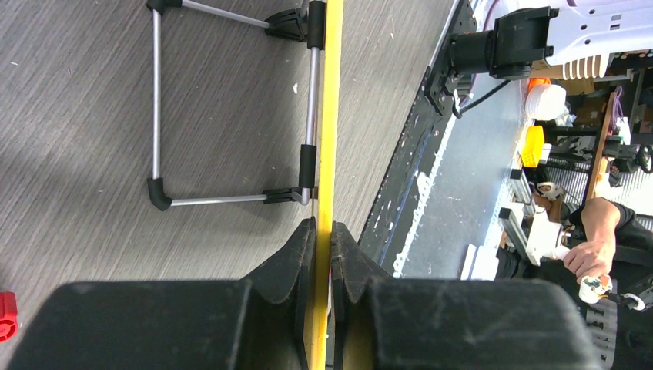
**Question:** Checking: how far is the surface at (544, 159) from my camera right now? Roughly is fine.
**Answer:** approx. 3528 millimetres

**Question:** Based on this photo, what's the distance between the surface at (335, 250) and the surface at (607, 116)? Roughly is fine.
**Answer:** approx. 3355 millimetres

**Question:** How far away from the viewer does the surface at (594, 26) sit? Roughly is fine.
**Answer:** approx. 400 millimetres

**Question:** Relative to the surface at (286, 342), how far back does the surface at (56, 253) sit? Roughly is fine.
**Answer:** approx. 145 millimetres

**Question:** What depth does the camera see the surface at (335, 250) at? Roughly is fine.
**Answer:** approx. 113 millimetres

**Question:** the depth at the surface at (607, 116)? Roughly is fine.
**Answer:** approx. 2575 millimetres

